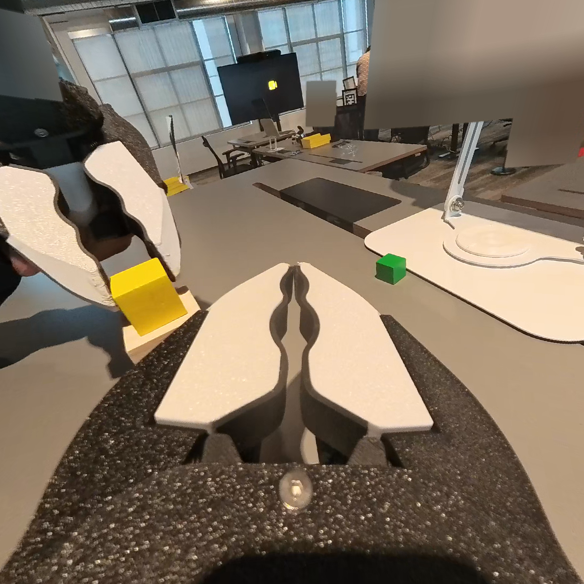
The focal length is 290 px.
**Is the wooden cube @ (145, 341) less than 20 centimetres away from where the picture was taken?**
yep

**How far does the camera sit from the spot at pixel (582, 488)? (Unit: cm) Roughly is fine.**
14

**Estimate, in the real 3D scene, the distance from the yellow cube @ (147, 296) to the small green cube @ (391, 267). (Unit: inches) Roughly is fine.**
8

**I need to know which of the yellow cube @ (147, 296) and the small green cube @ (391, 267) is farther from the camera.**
small green cube

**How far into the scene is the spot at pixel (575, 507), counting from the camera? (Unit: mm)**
131

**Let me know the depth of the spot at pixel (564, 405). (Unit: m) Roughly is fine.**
0.16

